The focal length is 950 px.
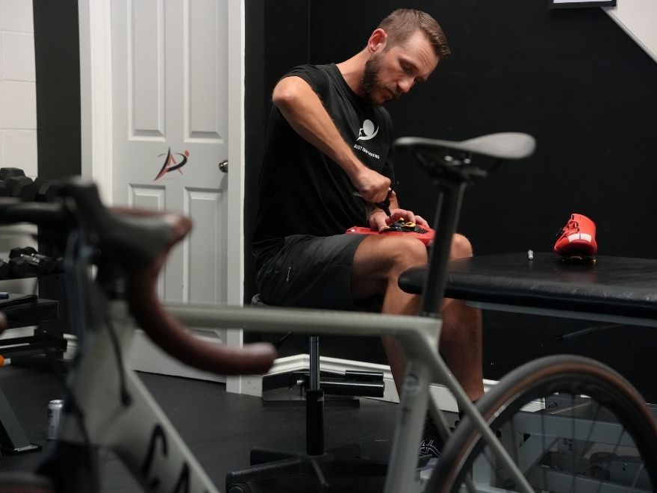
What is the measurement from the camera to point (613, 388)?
57.6 inches

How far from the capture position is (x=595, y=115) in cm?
339

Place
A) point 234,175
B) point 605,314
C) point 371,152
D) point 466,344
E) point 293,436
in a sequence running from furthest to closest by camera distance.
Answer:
1. point 234,175
2. point 293,436
3. point 371,152
4. point 466,344
5. point 605,314

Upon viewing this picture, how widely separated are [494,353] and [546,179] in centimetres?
68

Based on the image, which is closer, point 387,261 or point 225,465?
point 387,261

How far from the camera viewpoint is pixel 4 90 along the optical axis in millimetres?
4582

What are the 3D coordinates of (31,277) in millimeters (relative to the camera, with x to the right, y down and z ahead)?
(-1370, 143, 4395)

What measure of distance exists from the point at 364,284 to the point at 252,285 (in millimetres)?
1555

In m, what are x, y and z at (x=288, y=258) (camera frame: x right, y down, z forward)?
(-0.11, 0.03, 2.54)

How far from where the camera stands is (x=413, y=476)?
1.19 m

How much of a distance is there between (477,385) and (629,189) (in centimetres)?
132

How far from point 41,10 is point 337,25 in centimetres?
158

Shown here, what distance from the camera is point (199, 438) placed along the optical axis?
10.7 ft

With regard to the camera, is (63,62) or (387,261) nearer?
(387,261)

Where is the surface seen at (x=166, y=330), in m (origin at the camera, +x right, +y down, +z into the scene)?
(-0.13, 0.07, 0.78)

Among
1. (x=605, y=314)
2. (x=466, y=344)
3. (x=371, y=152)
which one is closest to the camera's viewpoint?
(x=605, y=314)

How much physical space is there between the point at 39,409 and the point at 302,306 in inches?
63.3

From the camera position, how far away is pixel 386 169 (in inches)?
115

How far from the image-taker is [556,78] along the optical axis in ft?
11.3

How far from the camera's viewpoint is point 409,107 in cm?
378

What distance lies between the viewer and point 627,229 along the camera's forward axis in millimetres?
3342

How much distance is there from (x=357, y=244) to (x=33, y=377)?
240 centimetres
